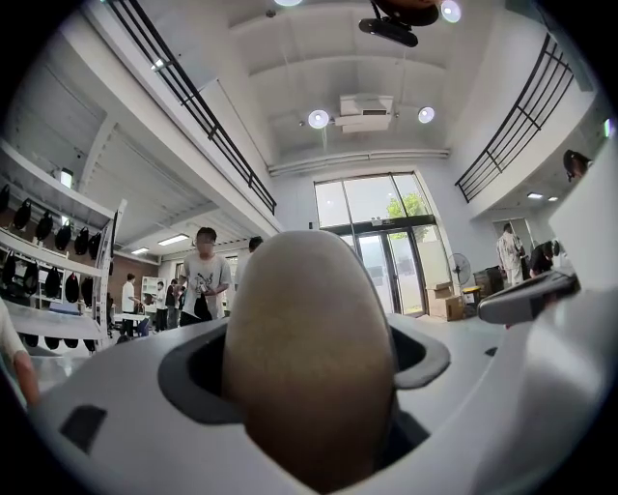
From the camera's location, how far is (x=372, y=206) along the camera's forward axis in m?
4.017

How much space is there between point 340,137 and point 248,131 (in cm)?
277.7

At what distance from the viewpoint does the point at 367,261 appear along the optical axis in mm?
3658

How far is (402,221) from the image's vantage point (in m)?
3.700

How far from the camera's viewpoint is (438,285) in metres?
2.590

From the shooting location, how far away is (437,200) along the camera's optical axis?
3.398 meters

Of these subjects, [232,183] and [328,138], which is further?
[328,138]

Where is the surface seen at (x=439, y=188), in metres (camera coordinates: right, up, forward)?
(4.102, 1.840, 3.486)

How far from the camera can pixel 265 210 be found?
9.445ft

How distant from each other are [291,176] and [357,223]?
261.6 cm

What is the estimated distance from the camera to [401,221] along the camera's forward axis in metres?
3.705

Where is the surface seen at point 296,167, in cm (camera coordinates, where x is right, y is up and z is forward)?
(-37.3, 237.6, 406.9)

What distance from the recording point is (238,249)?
13.132ft

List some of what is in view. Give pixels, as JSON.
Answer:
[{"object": "case", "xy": [310, 358]}]

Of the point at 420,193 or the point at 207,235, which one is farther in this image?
the point at 420,193

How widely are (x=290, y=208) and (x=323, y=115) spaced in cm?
260.0

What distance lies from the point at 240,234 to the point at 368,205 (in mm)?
3671

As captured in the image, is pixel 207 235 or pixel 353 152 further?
pixel 353 152
